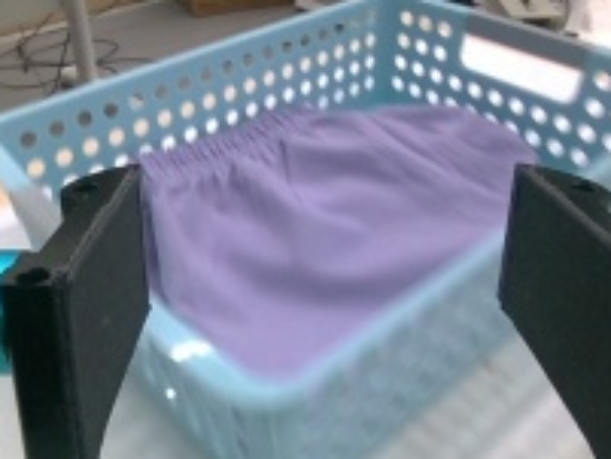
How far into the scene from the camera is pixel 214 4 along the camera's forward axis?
245.5 centimetres

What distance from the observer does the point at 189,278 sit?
0.291 meters

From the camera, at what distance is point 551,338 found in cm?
9.9

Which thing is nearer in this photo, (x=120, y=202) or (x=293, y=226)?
(x=120, y=202)

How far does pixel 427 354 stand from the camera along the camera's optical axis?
0.778ft

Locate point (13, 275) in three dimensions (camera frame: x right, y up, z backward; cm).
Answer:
(-3.4, -0.5, -7.5)

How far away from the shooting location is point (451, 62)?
424 mm

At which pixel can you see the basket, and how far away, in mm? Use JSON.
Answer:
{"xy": [384, 345], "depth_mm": 202}

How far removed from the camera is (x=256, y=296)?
29.7 centimetres

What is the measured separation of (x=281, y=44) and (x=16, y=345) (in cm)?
34.3

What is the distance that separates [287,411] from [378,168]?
0.192 metres

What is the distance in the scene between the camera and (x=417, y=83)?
44.8 centimetres

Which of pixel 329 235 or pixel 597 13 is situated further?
pixel 597 13

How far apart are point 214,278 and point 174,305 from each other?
0.023 meters

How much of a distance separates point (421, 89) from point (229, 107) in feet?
0.457

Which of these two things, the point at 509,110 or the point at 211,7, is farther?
the point at 211,7

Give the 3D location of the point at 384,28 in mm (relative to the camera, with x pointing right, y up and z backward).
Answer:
(53, 136, -446)

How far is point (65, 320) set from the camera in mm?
74
